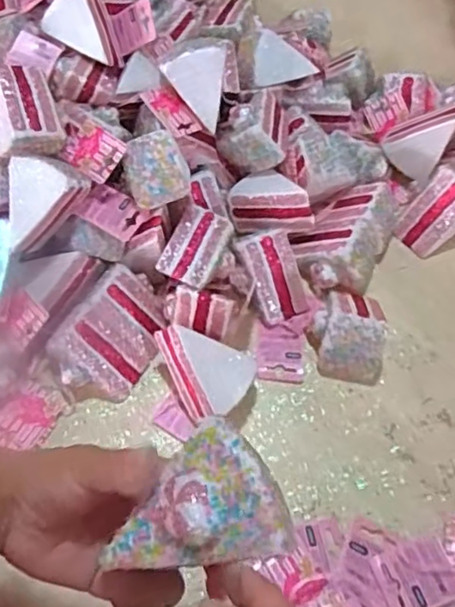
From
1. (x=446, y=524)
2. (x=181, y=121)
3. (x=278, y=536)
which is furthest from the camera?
(x=181, y=121)

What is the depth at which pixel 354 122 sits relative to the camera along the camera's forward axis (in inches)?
29.44

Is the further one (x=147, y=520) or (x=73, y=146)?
(x=73, y=146)

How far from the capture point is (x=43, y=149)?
0.551 m

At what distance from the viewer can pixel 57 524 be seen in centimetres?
32.4

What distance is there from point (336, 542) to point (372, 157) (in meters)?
0.395

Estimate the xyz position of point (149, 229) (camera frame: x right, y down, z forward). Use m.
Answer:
(-0.078, -0.075, 0.578)

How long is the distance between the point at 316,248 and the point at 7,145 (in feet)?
1.074

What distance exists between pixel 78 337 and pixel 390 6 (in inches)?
28.18

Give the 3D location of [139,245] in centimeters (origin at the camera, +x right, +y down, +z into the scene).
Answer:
(-8.8, -6.0, 58.0)

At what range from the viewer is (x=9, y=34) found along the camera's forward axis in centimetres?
58.3

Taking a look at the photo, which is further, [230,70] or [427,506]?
[230,70]

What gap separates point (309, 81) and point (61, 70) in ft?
0.974

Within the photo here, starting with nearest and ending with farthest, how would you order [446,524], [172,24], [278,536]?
1. [278,536]
2. [446,524]
3. [172,24]

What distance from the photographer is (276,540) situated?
0.933 feet

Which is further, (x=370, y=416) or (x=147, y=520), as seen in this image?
(x=370, y=416)

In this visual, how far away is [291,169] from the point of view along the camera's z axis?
0.644 meters

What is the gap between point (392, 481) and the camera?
1.844 ft

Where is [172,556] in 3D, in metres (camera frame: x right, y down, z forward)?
(-0.027, 0.114, 0.292)

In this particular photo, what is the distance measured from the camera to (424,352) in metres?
0.621

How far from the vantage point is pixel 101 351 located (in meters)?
0.568

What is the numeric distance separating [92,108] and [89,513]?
1.368 ft

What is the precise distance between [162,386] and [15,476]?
0.906 ft
